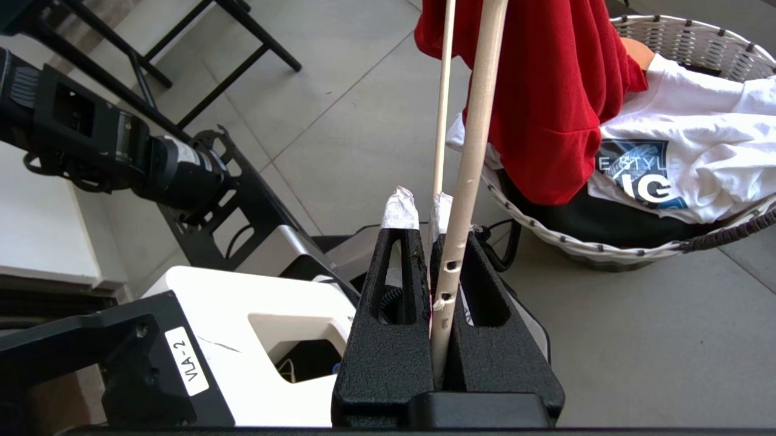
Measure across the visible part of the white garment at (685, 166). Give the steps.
Physical size ≈ 18.5 cm
Endpoints: (676, 217), (702, 74)
Size in the image = √((702 - 676)² + (217 - 74)²) = 145 px
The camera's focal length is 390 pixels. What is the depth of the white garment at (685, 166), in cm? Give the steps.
Distance = focal length × physical size / size in the image = 390 × 18.5 / 145 = 49.8 cm
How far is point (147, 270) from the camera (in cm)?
122.6
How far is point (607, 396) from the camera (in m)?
0.73
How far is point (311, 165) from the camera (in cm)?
110.8
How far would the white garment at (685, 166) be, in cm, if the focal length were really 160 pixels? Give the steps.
Distance = focal length × physical size / size in the image = 160 × 18.5 / 145 = 20.4 cm
